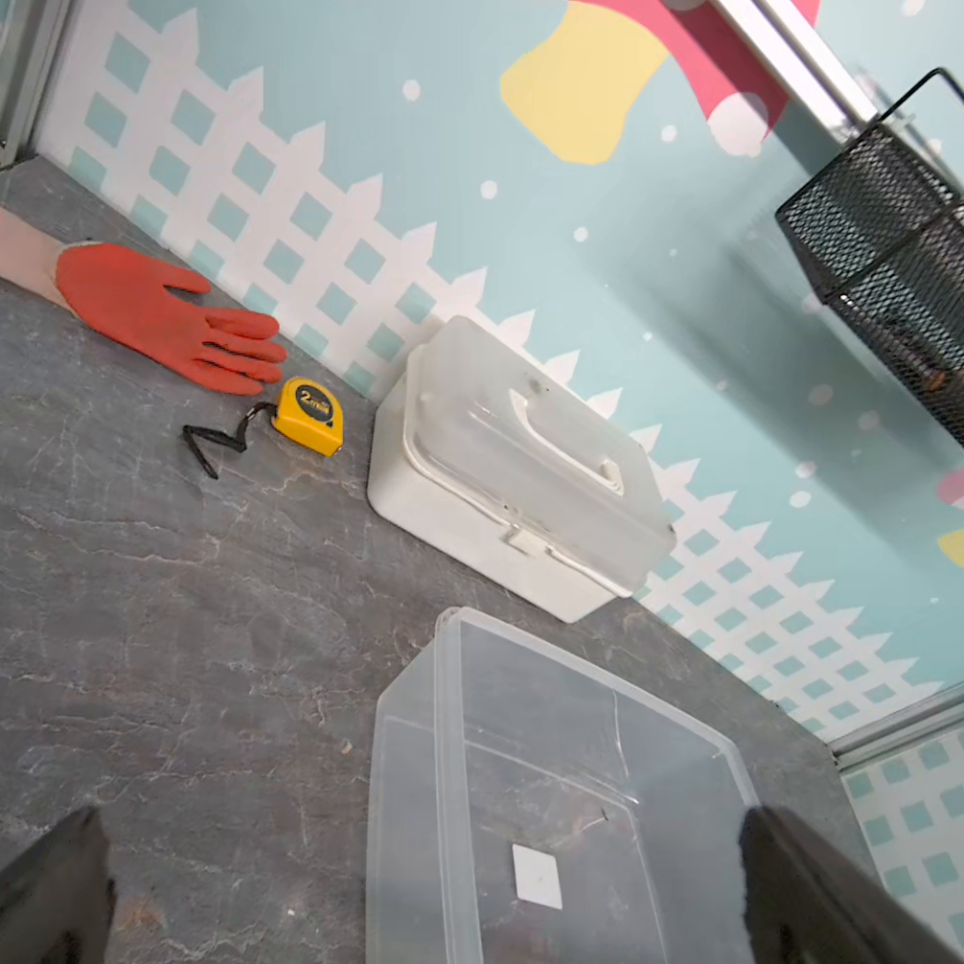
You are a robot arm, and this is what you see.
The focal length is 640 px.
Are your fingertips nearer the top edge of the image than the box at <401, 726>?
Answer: No.
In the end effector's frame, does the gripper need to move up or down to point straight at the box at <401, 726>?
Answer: Down.
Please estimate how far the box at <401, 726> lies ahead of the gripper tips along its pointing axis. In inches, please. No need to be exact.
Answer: Roughly 9 inches.
